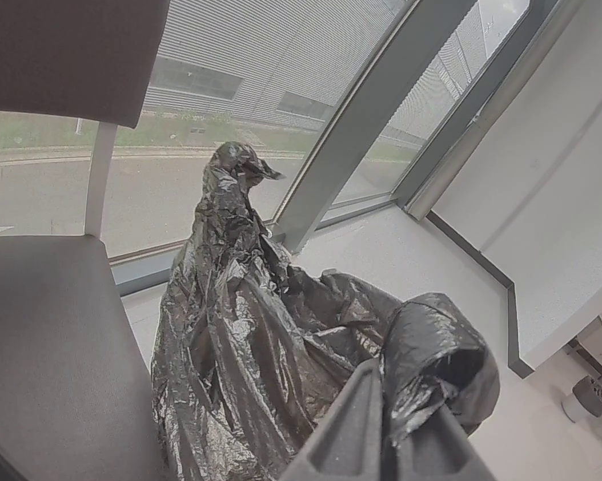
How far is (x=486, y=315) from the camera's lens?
1.750 metres

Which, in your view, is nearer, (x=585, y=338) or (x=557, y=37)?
(x=557, y=37)

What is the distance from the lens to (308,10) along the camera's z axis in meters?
0.608

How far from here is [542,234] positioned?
188.0 centimetres

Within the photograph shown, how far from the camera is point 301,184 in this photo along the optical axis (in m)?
1.178

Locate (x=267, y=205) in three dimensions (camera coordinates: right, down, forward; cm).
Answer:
(-13.5, -13.8, 120.0)

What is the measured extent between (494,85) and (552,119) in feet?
1.775

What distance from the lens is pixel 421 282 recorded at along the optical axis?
1688 mm

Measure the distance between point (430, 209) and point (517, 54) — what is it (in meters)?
1.445

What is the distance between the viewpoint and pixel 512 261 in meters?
2.150

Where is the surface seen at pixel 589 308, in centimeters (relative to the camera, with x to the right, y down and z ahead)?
(139.2, 39.6, 101.8)

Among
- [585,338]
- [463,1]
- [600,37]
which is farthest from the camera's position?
[585,338]

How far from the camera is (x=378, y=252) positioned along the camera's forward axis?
173.1cm

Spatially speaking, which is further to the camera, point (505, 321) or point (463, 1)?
point (505, 321)

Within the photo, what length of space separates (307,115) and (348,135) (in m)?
0.174

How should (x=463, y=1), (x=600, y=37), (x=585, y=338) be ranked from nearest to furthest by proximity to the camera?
(x=463, y=1)
(x=600, y=37)
(x=585, y=338)

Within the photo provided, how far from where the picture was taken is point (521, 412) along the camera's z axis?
3.771ft

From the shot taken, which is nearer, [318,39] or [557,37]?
[318,39]

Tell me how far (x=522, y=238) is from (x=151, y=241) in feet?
8.351

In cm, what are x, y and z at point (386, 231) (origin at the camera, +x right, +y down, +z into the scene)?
(58.8, -5.4, 199.0)

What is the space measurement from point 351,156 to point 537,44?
70.49 inches

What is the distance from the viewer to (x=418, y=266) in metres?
1.827

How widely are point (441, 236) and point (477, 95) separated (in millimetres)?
1275
